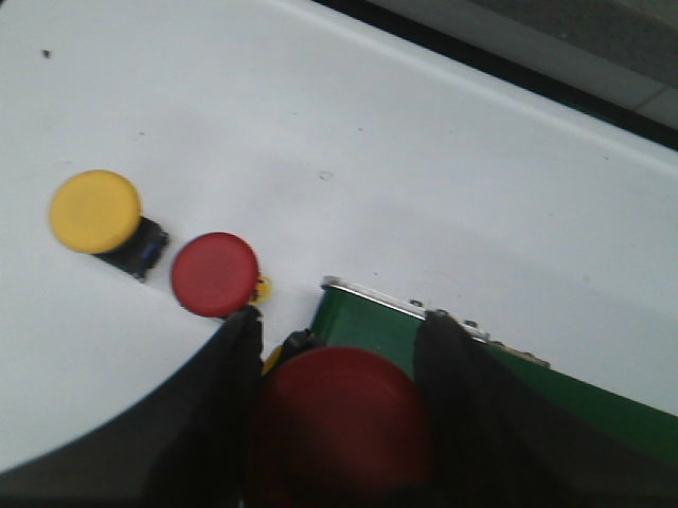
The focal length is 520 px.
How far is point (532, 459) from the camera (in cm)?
6.0
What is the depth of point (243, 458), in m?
0.096
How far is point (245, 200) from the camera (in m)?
0.320
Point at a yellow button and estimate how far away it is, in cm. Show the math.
Location: (95, 211)
Edges: (94, 170), (94, 253)
Apparent span = 253 − 170 = 83 px
True span ≈ 3.7 cm
Distance from the camera = focal length × true span ÷ apparent span = 520 × 3.7 ÷ 83 = 23.2 cm
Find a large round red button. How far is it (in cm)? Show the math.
Location: (215, 270)
Edges: (172, 274), (259, 274)
Apparent span = 259 − 172 = 87 px
True span ≈ 3.7 cm
Distance from the camera = focal length × true span ÷ apparent span = 520 × 3.7 ÷ 87 = 22.1 cm
